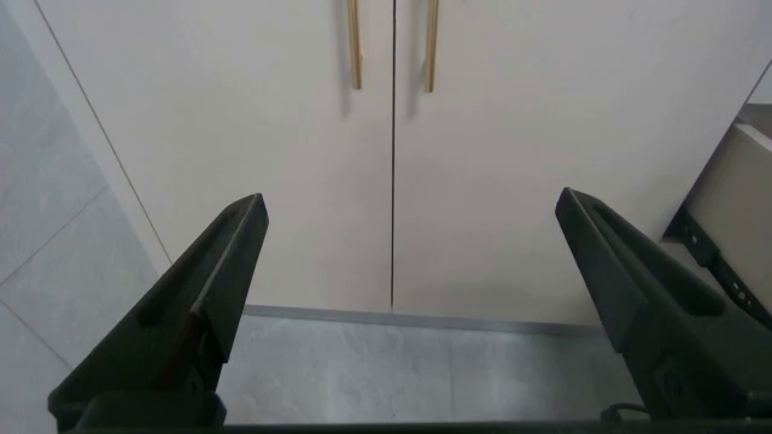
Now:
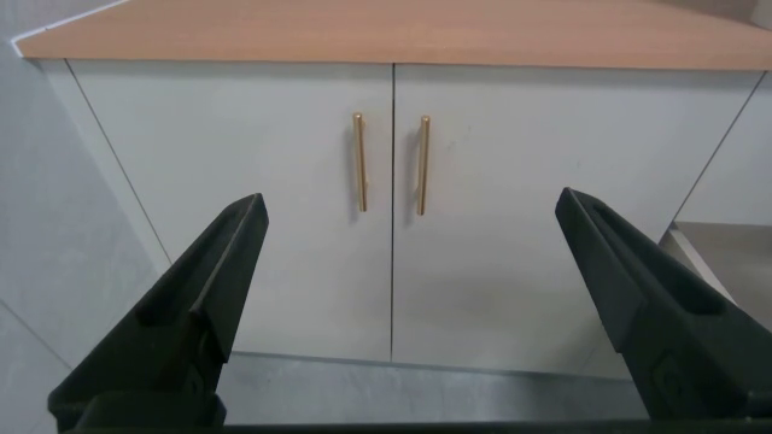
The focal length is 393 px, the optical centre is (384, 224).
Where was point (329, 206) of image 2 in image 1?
[317, 92]
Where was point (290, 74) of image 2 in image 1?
out of view
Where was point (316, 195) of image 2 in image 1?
[300, 76]
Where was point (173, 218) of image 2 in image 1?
[128, 118]
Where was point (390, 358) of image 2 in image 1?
[390, 309]
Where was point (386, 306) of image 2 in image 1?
[386, 237]
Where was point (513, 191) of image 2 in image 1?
[543, 61]
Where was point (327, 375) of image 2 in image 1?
[319, 334]
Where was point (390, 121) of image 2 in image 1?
out of view
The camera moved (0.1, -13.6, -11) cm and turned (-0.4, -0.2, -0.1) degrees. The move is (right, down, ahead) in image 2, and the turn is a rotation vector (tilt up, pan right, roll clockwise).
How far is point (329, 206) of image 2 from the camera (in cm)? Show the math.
In image 1: (317, 92)
Lens distortion: small
Corrected for the turn = (317, 92) rotated by (0.4, 0.2, 0.1) degrees = (318, 89)
Parallax in y = 89 - 206 = -117 px
Pixels from centre = 89 - 224 = -135 px
Depth = (focal length · move down - pixels from centre · move ahead) / parallax = (393 · (-13.6) - (-135) · (-11)) / (-117) = (-5344.8 - 1485) / (-117) = -6829.8 / (-117) = 58.4 cm
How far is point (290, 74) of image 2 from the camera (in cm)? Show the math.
In image 1: out of view, so can't triangulate
Estimated depth ≈ 45.0 cm
